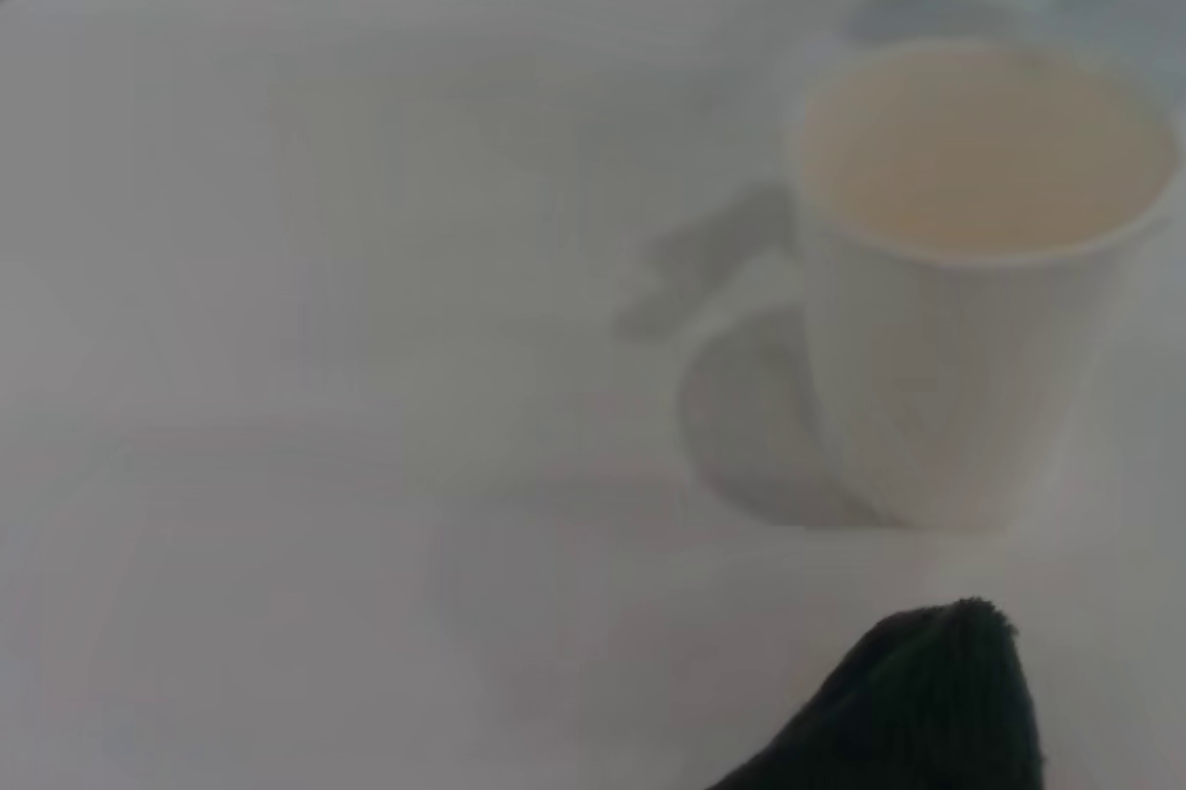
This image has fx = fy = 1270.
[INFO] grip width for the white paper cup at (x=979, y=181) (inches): 2.4
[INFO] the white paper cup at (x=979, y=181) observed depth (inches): 10.5
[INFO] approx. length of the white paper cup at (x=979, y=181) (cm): 9.6
